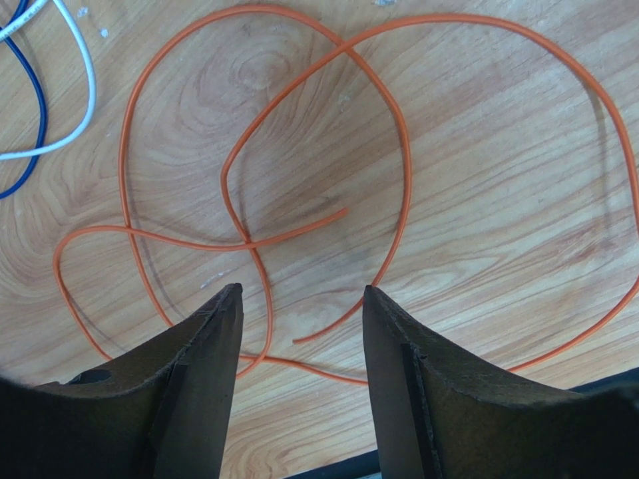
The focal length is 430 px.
| pixel (321,136) observed depth | 13.4 cm |
| farther from lens, pixel (404,458) or pixel (128,256) | pixel (128,256) |
| range to pixel (516,167) | 13.3 cm |
| pixel (584,154) depth (from camera) | 12.9 cm |
